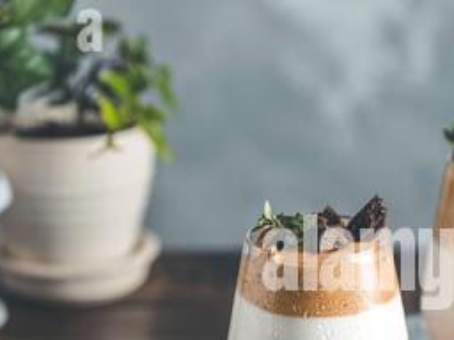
What is the distance between the camera and the green thyme sprig located at (281, 222) in cm?

95.4 cm

What is the distance between the camera and the whipped coffee foam layer located at (318, 278) in cm?

93.8 cm

What is the distance between the camera and the white ceramic pot located at (73, 195) in cm?

126.4 cm

The whipped coffee foam layer located at (318, 278) — real length in cm?

7.0 cm

